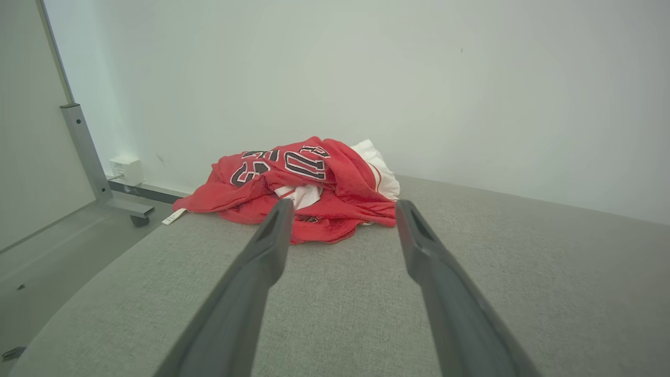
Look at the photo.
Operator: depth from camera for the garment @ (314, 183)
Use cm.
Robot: Depth: 31.8 cm.
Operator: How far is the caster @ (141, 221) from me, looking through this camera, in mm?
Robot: 744 mm.
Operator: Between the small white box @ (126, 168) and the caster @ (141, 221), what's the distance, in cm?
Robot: Best guess: 20.0 cm.
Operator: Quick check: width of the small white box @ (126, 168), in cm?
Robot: Looks like 8.8 cm.
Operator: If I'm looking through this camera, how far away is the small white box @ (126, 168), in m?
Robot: About 0.798 m from the camera.
